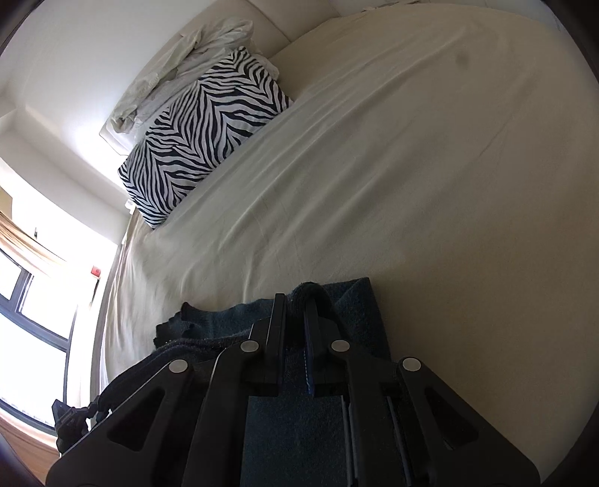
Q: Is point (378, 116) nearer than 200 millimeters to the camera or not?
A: no
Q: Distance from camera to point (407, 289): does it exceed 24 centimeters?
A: no
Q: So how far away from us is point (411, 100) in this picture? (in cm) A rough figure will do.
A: 23 centimeters
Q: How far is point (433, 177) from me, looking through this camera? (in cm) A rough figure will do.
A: 18 centimeters
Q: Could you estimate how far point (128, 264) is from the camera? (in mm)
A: 782 millimeters
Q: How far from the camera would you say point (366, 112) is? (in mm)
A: 277 millimeters
